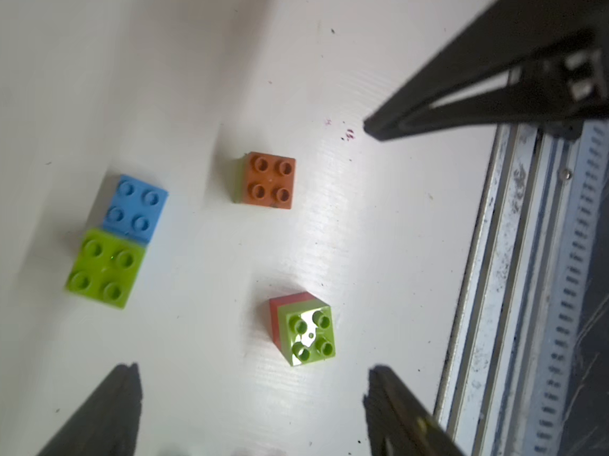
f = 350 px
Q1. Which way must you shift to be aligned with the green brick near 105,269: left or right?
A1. Left

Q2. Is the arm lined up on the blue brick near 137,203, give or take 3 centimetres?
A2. No

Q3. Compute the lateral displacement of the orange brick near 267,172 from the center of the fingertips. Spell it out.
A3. Right: one centimetre

